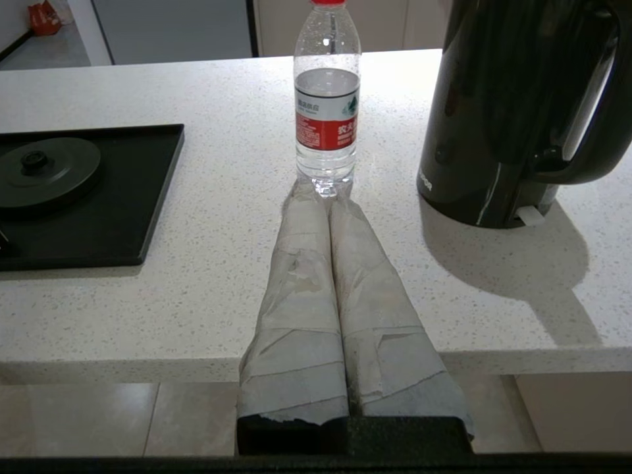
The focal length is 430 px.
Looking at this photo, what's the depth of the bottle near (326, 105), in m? 0.382 m.
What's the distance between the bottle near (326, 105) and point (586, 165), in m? 0.209 m.
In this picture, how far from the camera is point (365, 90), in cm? 62.9 cm.
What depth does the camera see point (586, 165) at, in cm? 30.9 cm.
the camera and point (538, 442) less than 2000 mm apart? Yes.
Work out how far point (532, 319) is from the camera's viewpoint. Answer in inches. 13.8 in.
